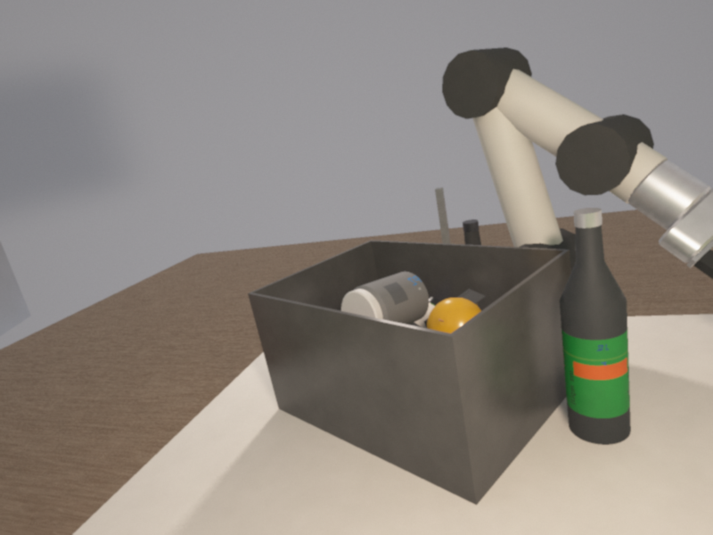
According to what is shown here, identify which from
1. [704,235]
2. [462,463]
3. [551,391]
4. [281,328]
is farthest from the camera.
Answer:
[281,328]

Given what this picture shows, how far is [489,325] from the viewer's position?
560 mm

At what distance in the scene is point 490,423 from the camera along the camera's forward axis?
57.9 cm

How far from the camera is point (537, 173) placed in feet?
2.51

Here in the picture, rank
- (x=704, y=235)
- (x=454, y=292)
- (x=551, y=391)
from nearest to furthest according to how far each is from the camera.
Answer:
(x=704, y=235) < (x=551, y=391) < (x=454, y=292)

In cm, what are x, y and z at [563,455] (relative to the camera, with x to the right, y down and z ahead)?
(26.5, 24.0, 62.0)

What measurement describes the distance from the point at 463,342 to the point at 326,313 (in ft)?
0.67

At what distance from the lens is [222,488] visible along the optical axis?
0.68 m

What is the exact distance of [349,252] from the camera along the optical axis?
0.94m

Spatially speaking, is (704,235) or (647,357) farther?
(647,357)

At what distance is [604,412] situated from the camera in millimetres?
610

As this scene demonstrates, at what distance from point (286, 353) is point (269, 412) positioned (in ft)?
0.49

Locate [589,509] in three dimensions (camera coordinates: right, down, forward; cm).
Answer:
(25.7, 26.7, 53.5)

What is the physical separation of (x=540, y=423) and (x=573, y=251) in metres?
0.28

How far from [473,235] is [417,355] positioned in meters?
0.43

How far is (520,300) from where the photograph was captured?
607 mm

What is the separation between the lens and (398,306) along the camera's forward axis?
0.72 metres

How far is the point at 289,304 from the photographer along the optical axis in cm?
71.5

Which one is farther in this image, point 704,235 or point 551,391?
point 551,391

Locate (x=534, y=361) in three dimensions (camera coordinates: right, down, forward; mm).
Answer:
(238, 126, 648)

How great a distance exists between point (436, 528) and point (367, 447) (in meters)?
0.17

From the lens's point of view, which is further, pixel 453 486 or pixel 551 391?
pixel 551 391

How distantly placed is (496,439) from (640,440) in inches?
7.65
